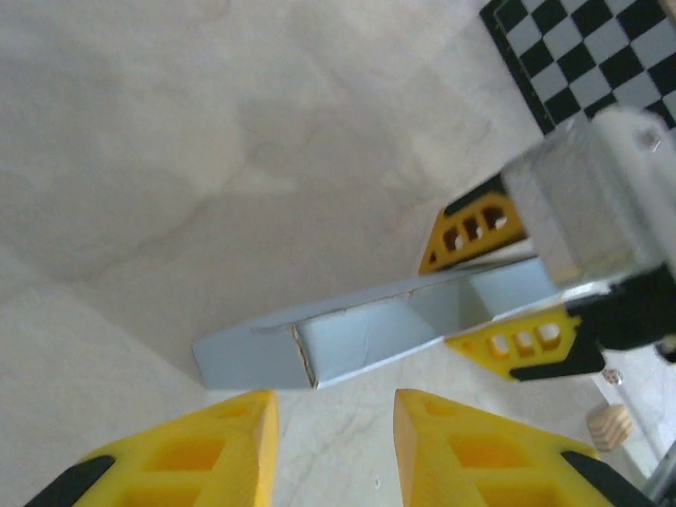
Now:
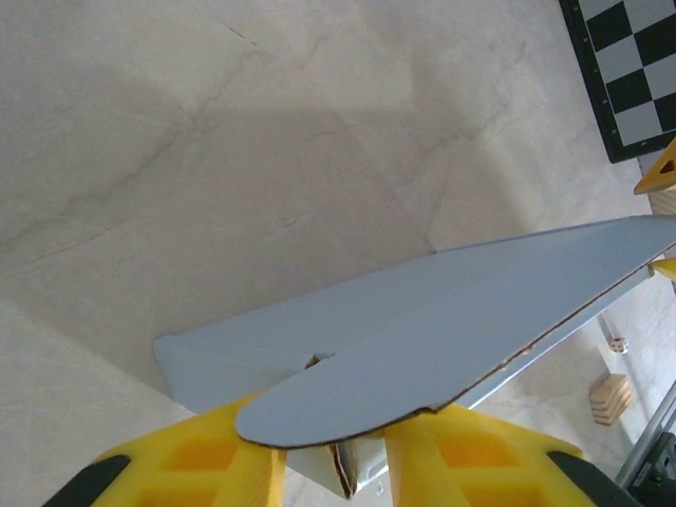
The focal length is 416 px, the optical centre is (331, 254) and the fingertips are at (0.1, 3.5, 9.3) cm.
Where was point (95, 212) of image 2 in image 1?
[155, 252]
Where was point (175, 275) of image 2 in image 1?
[208, 295]
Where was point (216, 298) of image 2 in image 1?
[237, 313]
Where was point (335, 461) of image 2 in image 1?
[300, 349]
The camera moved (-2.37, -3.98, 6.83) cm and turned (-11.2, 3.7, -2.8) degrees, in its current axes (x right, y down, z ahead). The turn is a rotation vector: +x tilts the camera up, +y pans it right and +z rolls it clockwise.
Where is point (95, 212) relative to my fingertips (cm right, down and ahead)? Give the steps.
Match in image 1: (155, 252)
Lens distortion: small
Without the rotation = (155, 252) rotated by (11.2, -3.7, 2.8) degrees = (120, 158)
Disparity in y = 158 - 212 = -54 px
Pixels from centre = 158 - 254 = -96 px
Depth = (focal length * move down - pixels from centre * move ahead) / disparity = (416 * (-3.98) - (-96) * 6.83) / (-54) = (-1655.68 - (-655.68)) / (-54) = -1000 / (-54) = 18.5 cm
Right of the camera = (x - centre x) * depth / focal length = (95 - 331) * 18.5 / 416 = -10.5 cm
Down from the camera = (y - centre y) * depth / focal length = (212 - 254) * 18.5 / 416 = -1.9 cm
From the fingertips = (right, down, depth) - fingertips = (-10.5, -1.9, 18.5) - (0.1, 3.5, 9.3) = (-10.6, -5.4, 9.2) cm
Between the fingers? no
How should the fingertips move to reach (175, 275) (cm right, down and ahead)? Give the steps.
Match in image 1: (208, 295)
Lens distortion: small
Without the rotation = (208, 295) rotated by (11.2, -3.7, 2.8) degrees = (178, 207)
Disparity in y = 207 - 275 = -68 px
Pixels from centre = 207 - 254 = -47 px
Depth = (focal length * move down - pixels from centre * move ahead) / disparity = (416 * (-3.98) - (-47) * 6.83) / (-68) = (-1655.68 - (-321.01)) / (-68) = -1334.67 / (-68) = 19.6 cm
Right of the camera = (x - centre x) * depth / focal length = (175 - 331) * 19.6 / 416 = -7.4 cm
Down from the camera = (y - centre y) * depth / focal length = (275 - 254) * 19.6 / 416 = 1.0 cm
From the fingertips = (right, down, depth) - fingertips = (-7.4, 1.0, 19.6) - (0.1, 3.5, 9.3) = (-7.5, -2.5, 10.3) cm
Between the fingers? no
